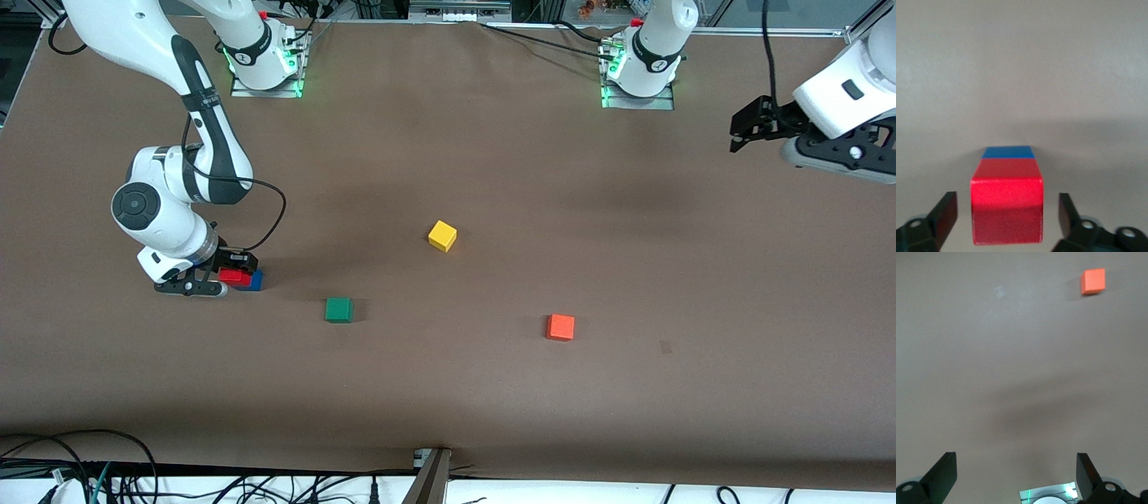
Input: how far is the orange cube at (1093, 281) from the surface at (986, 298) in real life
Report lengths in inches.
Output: roughly 11.2 inches
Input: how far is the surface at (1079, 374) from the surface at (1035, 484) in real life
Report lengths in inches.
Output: roughly 16.0 inches
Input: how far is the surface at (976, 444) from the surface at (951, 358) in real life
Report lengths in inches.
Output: roughly 11.3 inches
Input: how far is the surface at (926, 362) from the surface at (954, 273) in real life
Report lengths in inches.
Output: roughly 10.4 inches
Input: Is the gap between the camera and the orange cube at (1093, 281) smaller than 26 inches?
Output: yes
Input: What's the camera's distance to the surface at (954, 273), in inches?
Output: roughly 21.9 inches
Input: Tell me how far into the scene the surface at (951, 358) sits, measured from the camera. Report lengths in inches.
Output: roughly 23.9 inches
